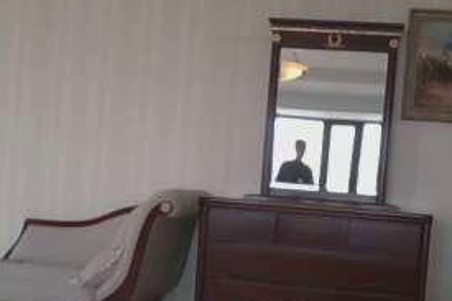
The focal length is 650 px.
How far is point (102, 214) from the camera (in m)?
3.774
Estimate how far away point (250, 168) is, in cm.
366.6
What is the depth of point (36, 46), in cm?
378.6
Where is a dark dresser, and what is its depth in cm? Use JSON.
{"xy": [331, 260], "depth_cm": 316.8}
